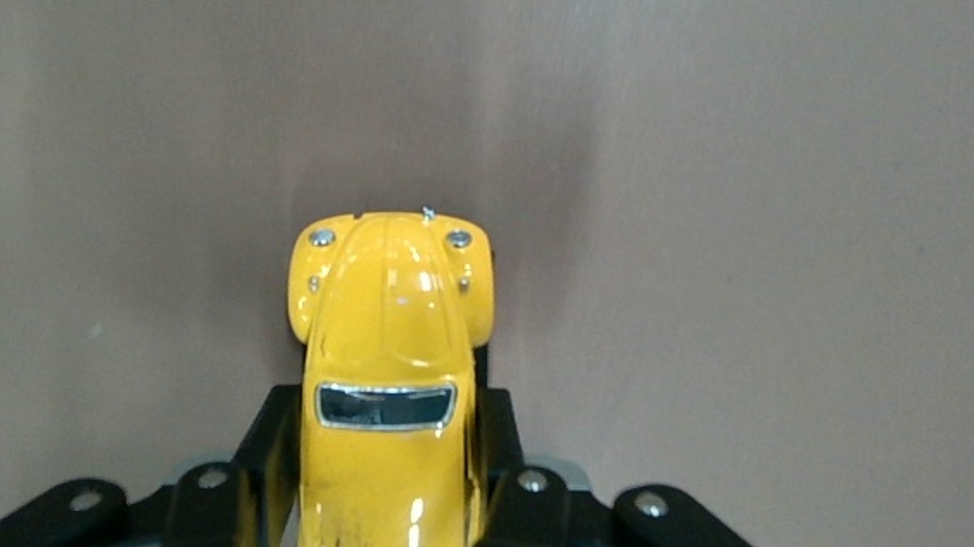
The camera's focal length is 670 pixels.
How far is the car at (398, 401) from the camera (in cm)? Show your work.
Physical size ≈ 3.6 cm
Endpoints: (303, 401), (475, 401)
Size in the image = 475 - 303 = 172 px
Distance = focal length * physical size / size in the image = 670 * 3.6 / 172 = 14.0 cm
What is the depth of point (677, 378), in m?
0.169
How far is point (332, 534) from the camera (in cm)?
13.2
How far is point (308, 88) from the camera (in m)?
0.162
